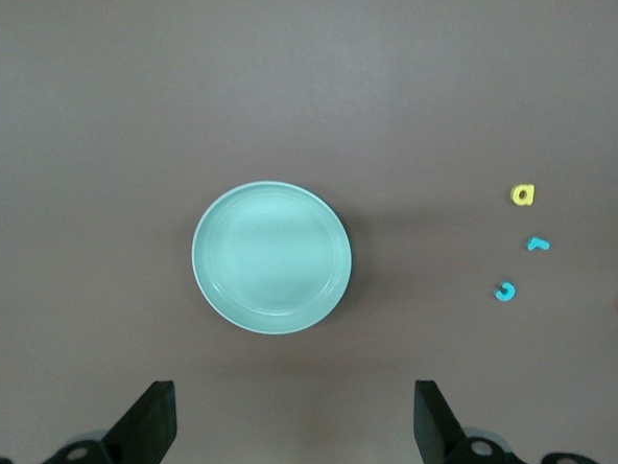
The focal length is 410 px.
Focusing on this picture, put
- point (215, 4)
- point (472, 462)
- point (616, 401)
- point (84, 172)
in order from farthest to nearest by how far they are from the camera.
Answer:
point (616, 401)
point (84, 172)
point (215, 4)
point (472, 462)

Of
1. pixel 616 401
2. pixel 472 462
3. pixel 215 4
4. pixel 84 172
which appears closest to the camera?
pixel 472 462

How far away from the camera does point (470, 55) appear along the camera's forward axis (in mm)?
458

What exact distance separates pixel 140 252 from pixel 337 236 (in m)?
0.259

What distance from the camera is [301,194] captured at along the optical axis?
48.7 cm

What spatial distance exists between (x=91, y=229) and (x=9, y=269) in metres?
0.131

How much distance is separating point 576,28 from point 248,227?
44.4 centimetres

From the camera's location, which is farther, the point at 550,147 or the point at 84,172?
the point at 84,172

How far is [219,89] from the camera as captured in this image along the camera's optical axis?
482mm

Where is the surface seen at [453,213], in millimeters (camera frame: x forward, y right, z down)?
(501, 181, -23)

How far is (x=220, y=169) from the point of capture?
504 millimetres

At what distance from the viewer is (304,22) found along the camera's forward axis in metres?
0.460

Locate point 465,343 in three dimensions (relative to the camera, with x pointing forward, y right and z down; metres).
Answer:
(0.541, 0.213, 0.151)

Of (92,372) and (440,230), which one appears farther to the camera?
(92,372)

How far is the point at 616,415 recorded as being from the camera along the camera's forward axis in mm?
555

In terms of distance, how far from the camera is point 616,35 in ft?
1.458

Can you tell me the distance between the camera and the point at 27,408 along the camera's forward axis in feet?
1.967

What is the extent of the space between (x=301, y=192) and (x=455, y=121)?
20.2cm

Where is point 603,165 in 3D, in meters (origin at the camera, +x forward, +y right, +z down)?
(0.477, 0.359, -0.081)

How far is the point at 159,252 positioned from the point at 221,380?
20.2cm

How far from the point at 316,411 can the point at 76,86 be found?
0.526 m

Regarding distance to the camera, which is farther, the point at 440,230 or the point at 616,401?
the point at 616,401

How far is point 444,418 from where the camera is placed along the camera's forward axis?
0.388 feet
